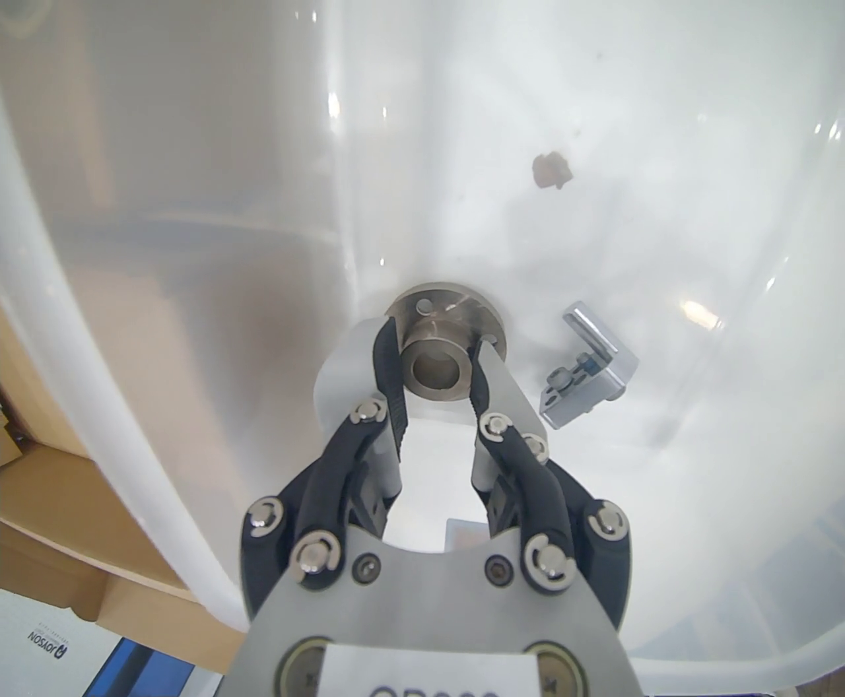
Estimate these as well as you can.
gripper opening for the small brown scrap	1.2 centimetres
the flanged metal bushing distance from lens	12.5 centimetres
